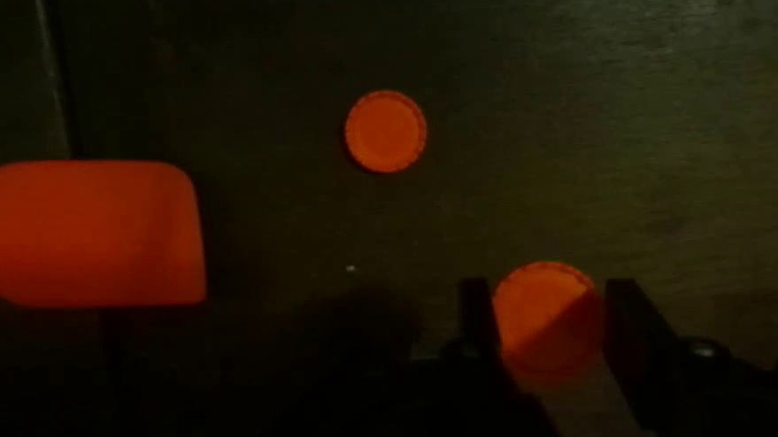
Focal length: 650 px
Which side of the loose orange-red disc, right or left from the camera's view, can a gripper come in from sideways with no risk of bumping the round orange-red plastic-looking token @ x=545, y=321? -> left
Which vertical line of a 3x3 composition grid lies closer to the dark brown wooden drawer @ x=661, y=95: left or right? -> right
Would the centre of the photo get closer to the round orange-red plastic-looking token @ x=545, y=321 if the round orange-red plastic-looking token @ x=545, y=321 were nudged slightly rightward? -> no
